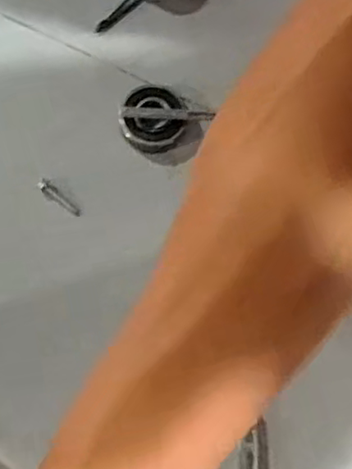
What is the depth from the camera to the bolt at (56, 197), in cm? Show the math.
Edges: (38, 181), (79, 216)
True span across the line of sight ≈ 4.6 cm
Span in the image = √((79 − 38)² + (216 − 181)²) = 54 px
Focal length ≈ 620 px
Distance = focal length × true span ÷ span in the image = 620 × 4.6 ÷ 54 = 52.8 cm
